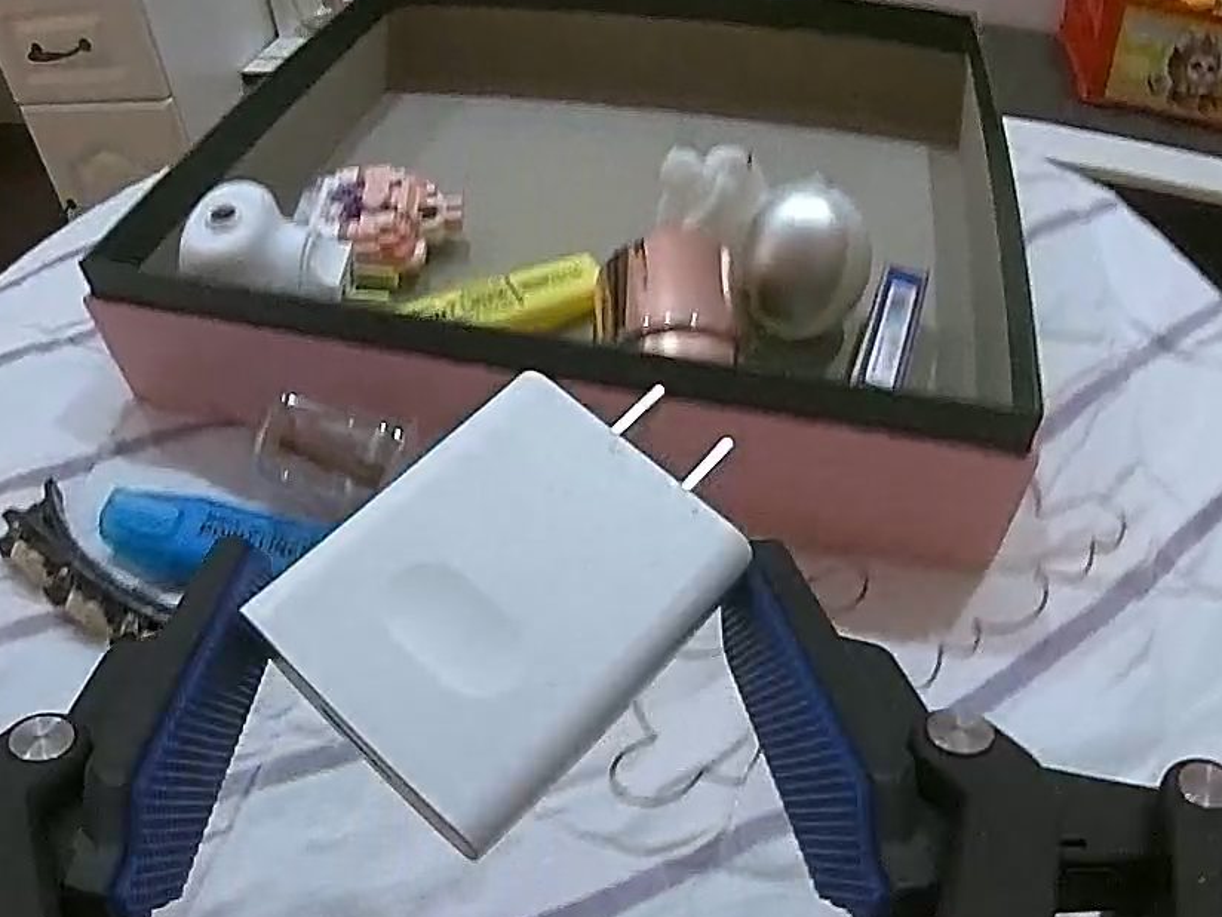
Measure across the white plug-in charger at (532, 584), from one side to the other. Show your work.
Real size: about 3.7 cm
Edge pixels: (413, 464), (638, 690)
Apparent size = sqrt((638 - 413)^2 + (690 - 464)^2) = 319 px
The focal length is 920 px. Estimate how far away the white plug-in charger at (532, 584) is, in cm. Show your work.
Depth = focal length * real size / apparent size = 920 * 3.7 / 319 = 10.7 cm
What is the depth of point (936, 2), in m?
1.148
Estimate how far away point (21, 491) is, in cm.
27.7
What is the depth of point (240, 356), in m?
0.265
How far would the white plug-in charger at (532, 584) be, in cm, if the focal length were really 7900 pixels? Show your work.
Depth = focal length * real size / apparent size = 7900 * 3.7 / 319 = 91.6 cm
